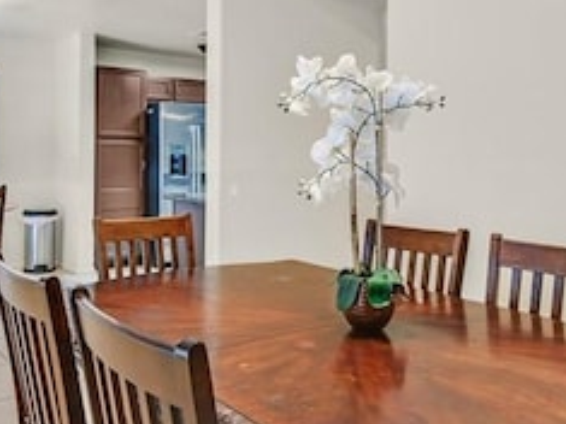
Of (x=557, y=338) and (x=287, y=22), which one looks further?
(x=287, y=22)

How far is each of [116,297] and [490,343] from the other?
105 centimetres

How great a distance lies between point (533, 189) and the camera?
9.09ft

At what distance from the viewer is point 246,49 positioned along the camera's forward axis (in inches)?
164

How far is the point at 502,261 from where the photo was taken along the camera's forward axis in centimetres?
200

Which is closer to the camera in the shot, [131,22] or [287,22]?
[287,22]

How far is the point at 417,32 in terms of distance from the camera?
317cm

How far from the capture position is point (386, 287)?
61.2 inches

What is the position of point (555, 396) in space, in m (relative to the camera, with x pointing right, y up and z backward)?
(0.48, -0.32, -1.22)

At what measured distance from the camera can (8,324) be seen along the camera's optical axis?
4.81ft

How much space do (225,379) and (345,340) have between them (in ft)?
1.24

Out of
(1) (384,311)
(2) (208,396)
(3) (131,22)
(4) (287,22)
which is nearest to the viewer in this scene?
(2) (208,396)

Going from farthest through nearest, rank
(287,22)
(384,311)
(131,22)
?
(131,22), (287,22), (384,311)

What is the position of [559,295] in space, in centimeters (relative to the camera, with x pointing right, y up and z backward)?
(76, -22, -186)

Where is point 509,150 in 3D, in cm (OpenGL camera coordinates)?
(98, 28, -284)

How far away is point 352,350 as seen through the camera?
1.47m

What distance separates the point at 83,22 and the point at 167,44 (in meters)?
1.19

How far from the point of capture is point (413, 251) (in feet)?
7.52

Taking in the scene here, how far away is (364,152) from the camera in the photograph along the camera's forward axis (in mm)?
1688

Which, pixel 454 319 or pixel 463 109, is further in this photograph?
pixel 463 109

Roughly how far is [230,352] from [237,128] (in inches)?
112

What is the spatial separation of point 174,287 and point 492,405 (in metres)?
1.14

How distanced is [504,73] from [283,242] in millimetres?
2033
